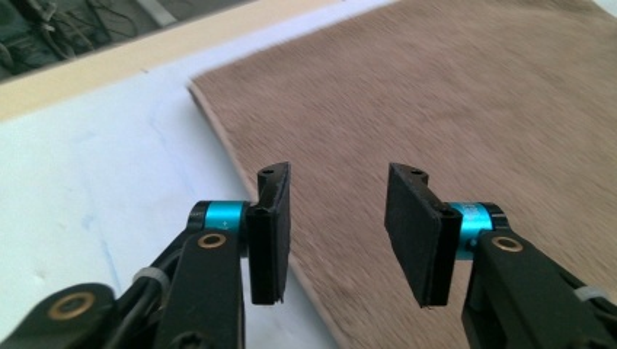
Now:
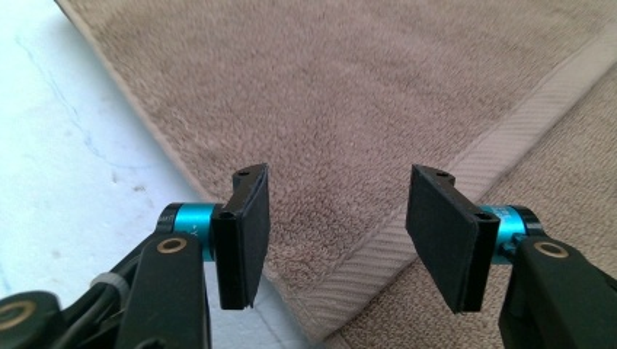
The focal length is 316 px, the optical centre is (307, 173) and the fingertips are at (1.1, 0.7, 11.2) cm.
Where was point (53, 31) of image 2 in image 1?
[182, 115]
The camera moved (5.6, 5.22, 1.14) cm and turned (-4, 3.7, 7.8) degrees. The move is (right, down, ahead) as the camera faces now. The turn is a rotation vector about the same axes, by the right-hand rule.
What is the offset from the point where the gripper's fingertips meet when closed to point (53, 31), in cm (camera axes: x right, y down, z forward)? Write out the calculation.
Same point in image 1: (182, 115)
Lens distortion: small
Without the rotation = (182, 115) rotated by (4, -3.7, -7.8) degrees = (147, 110)
Shift in x = 147 - 53 = 94 px
Pixels from centre = 147 - 307 = -160 px
Depth = (focal length × move right - pixels from centre × move ahead) / shift = (316 × 5.6 - (-160) × 1.14) / 94 = (1769.6 - (-182.4)) / 94 = 1952 / 94 = 20.8 cm
Right of the camera ≈ -16.9 cm
Down from the camera ≈ -9.4 cm
From the fingertips = (right, down, depth) - fingertips = (-16.9, -9.4, 20.8) - (1.1, 0.7, 11.2) = (-18.0, -10.1, 9.6) cm
Would the fingertips close on that exact spot? no
